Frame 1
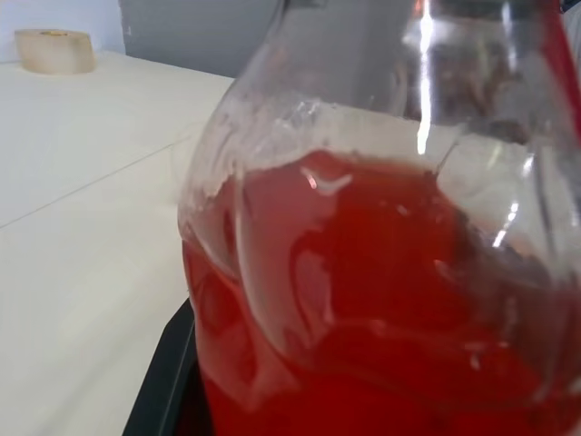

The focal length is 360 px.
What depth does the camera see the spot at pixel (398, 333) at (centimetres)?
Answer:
11.6 cm
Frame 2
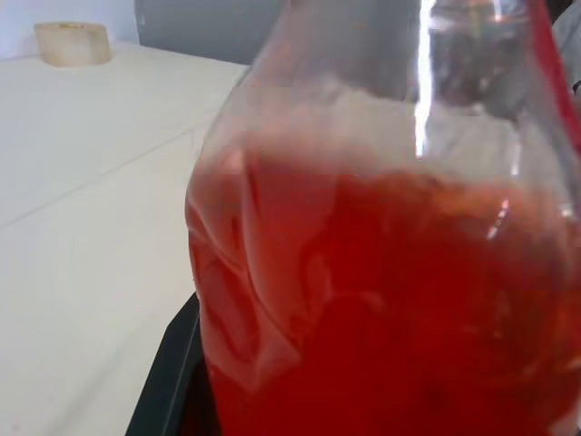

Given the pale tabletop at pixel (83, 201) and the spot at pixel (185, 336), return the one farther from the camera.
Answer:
the pale tabletop at pixel (83, 201)
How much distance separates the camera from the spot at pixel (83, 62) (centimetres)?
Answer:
62.7 cm
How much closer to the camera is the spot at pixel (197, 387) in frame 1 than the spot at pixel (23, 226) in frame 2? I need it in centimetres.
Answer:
18.9 cm
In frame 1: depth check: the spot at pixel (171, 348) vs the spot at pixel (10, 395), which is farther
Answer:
the spot at pixel (10, 395)
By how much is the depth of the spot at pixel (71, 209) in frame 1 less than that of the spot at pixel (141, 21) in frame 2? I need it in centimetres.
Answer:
57.0 cm
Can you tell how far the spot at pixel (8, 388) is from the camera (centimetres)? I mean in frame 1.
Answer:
16.0 cm
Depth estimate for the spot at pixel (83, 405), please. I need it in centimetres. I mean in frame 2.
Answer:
15.8 cm
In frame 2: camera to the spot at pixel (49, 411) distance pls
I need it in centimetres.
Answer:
15.5 cm
